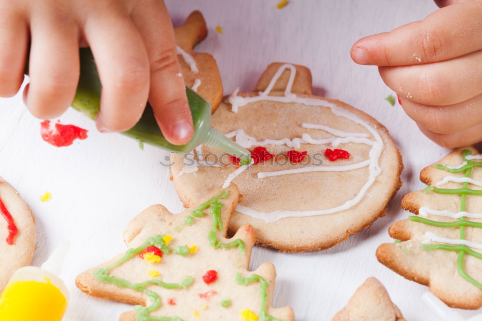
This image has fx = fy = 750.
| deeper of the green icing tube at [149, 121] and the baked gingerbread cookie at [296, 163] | baked gingerbread cookie |
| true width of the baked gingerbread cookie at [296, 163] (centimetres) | 9 |
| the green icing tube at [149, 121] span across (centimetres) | 2 |
